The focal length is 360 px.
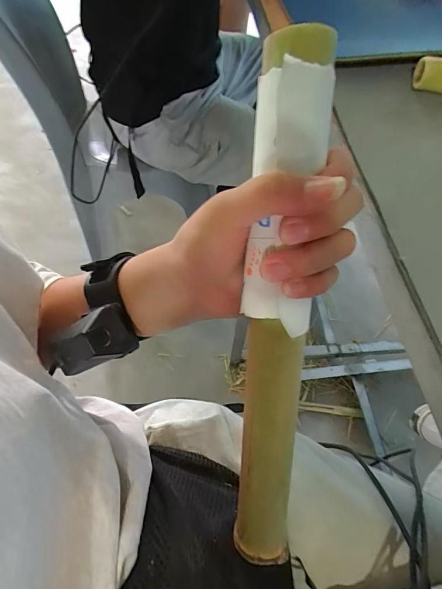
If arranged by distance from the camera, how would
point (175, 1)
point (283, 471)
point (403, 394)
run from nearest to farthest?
point (283, 471) < point (175, 1) < point (403, 394)

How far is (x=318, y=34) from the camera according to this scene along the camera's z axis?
0.174 meters

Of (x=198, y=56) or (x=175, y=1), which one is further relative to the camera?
(x=198, y=56)

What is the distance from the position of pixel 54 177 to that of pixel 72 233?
0.883 feet

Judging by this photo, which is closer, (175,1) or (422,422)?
(175,1)

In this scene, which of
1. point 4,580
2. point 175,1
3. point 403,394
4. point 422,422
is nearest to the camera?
point 4,580

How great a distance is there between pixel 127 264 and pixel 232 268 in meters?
0.087

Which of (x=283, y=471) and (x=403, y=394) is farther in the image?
(x=403, y=394)

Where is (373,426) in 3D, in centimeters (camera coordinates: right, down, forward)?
(39.1, 34.0, 92.2)

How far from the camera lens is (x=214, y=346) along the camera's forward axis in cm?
103.7

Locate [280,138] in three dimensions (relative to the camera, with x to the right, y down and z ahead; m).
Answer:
(0.030, -0.078, 0.179)

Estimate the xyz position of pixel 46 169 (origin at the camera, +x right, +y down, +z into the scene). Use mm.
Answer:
(-704, -504, 1448)

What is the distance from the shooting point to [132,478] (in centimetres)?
26.3

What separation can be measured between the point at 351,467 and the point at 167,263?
12.27 inches

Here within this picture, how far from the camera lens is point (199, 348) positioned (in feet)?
3.411

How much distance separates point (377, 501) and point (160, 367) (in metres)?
0.777

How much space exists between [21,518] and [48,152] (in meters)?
1.549

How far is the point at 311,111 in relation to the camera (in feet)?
0.561

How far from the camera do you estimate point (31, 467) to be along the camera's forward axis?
0.629ft

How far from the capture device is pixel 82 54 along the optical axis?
1.871m

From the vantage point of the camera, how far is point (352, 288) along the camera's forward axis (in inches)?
43.31

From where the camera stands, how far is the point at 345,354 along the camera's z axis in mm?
1025

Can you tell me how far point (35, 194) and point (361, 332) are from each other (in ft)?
4.128
